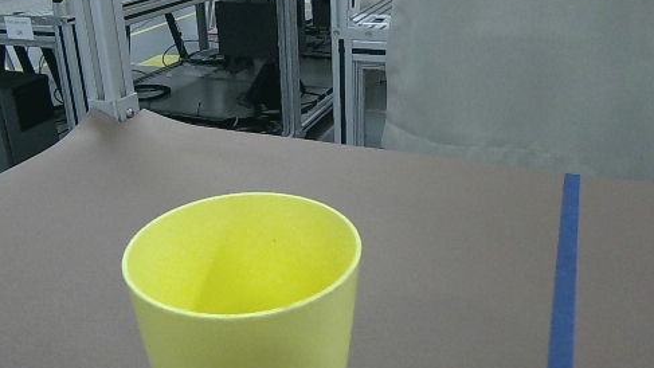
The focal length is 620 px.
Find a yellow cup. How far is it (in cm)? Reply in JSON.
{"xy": [241, 278], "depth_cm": 24.3}
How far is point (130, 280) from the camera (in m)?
0.193
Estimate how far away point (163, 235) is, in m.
0.224
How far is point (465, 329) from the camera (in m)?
0.297
